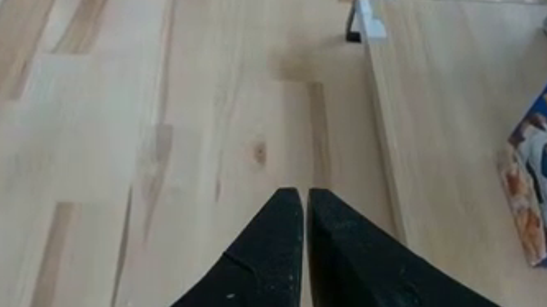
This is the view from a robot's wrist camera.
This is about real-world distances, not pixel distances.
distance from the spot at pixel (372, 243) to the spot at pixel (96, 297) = 25 centimeters
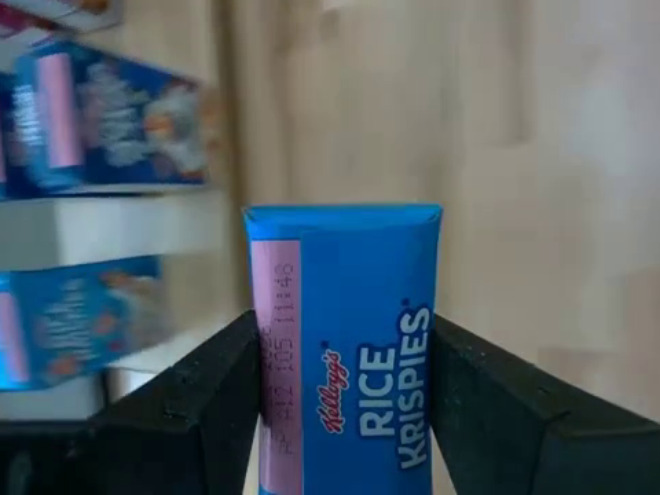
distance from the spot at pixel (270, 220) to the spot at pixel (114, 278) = 27 centimeters
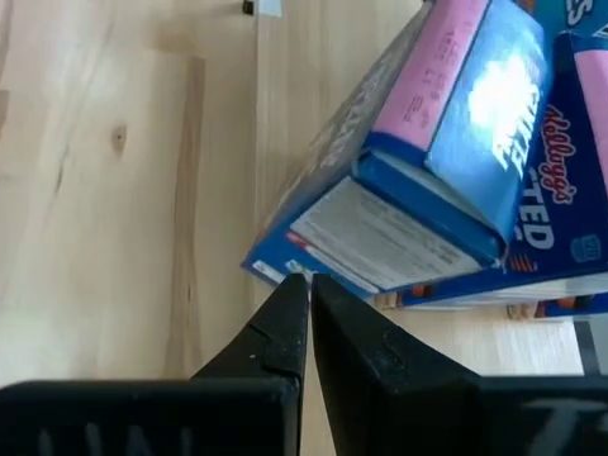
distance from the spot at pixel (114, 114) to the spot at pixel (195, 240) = 9 centimeters
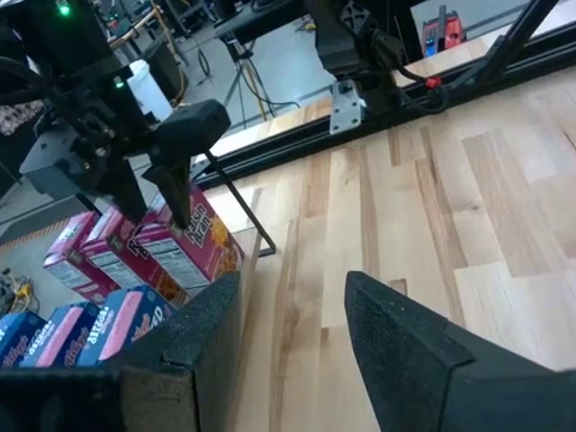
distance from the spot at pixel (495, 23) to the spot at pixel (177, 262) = 268 centimeters
